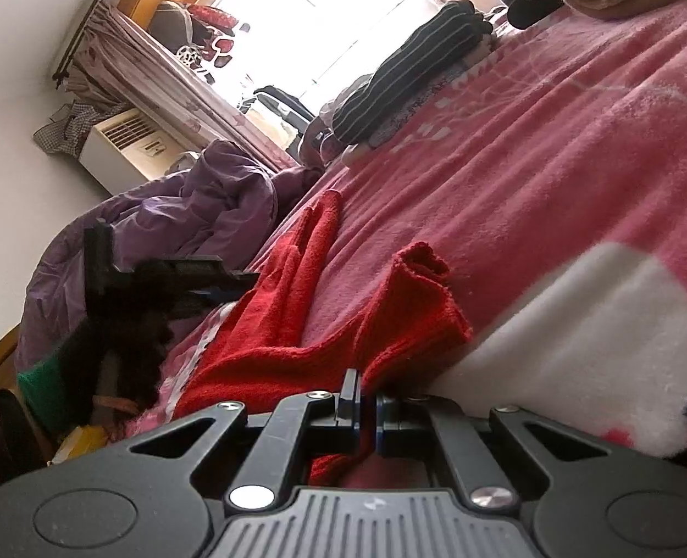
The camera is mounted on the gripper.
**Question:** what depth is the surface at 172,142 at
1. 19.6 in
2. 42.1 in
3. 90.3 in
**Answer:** 3

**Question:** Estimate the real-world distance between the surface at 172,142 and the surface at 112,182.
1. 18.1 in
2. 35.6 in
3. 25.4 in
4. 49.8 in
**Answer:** 1

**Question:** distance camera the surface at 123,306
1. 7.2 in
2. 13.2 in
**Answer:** 2

